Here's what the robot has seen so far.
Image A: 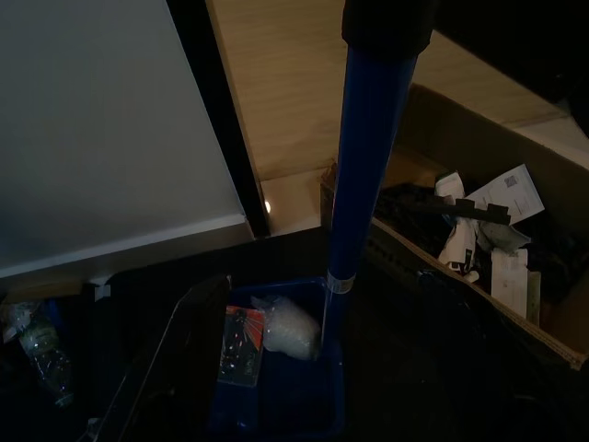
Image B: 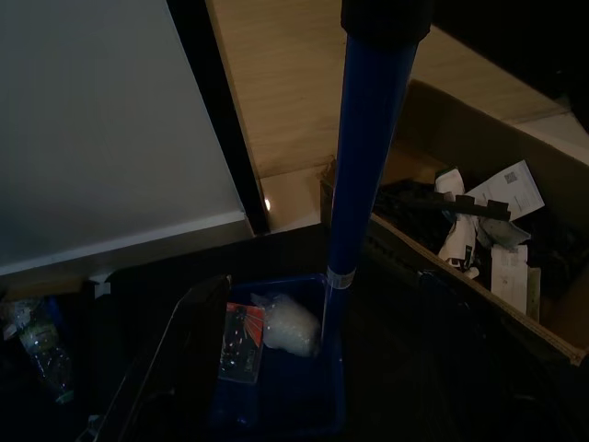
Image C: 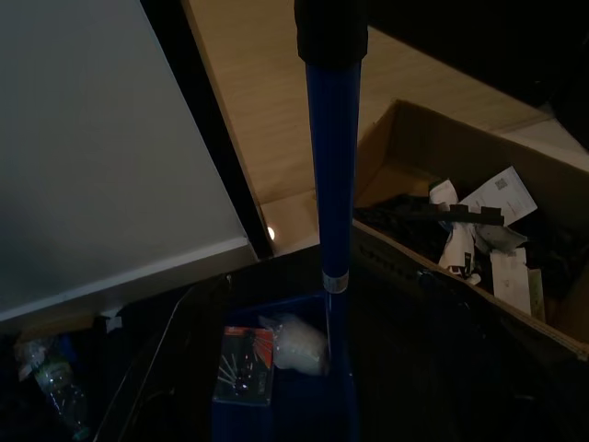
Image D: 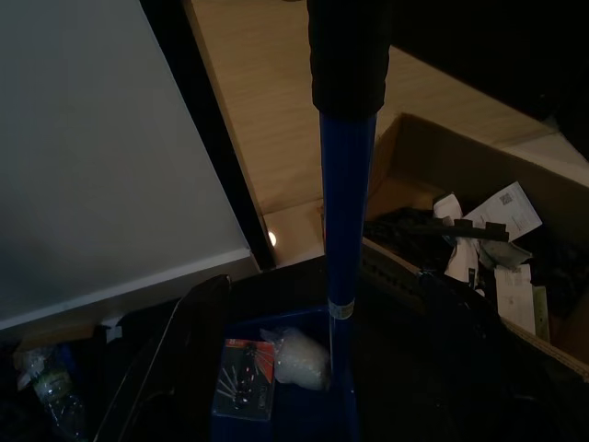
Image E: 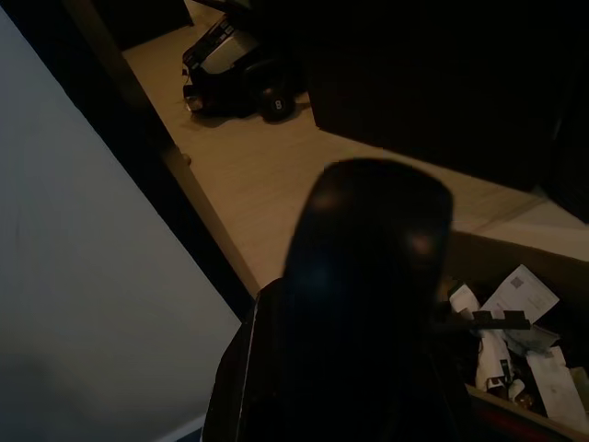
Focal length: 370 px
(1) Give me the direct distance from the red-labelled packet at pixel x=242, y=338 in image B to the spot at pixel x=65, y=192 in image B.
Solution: approx. 33.8 cm
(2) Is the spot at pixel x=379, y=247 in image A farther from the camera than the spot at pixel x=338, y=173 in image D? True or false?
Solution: true
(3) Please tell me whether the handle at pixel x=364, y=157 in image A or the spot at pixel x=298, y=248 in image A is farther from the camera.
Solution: the spot at pixel x=298, y=248 in image A
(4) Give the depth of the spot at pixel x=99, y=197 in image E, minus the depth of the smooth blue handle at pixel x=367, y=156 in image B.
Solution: 22.6 cm
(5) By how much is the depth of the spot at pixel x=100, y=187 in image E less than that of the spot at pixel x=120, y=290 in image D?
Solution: 32.0 cm
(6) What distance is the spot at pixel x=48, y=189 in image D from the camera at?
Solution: approx. 45.0 cm
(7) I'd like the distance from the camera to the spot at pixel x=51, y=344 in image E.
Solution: approx. 42.9 cm
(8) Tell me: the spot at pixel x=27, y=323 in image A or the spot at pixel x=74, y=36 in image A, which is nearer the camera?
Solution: the spot at pixel x=74, y=36 in image A
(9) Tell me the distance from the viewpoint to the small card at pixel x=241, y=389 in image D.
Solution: approx. 60.5 cm
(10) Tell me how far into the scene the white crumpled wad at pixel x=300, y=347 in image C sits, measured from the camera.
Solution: approx. 59.3 cm
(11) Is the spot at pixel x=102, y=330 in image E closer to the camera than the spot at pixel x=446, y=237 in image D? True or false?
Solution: true
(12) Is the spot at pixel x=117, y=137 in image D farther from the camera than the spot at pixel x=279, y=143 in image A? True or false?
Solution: false
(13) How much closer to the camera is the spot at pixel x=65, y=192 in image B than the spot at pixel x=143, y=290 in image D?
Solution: 16.0 cm
